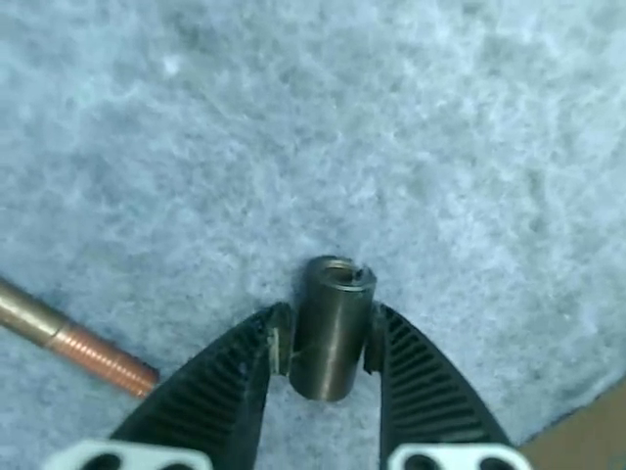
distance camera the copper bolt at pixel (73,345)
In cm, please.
Around 11.7 cm
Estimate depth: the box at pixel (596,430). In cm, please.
Around 12.3 cm
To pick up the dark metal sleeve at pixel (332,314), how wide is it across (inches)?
Around 0.7 in
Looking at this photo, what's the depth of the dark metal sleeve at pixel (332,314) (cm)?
Around 10.5 cm
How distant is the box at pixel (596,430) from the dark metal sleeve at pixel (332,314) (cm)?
Around 8.4 cm
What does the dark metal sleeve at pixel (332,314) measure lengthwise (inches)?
Around 1.5 in
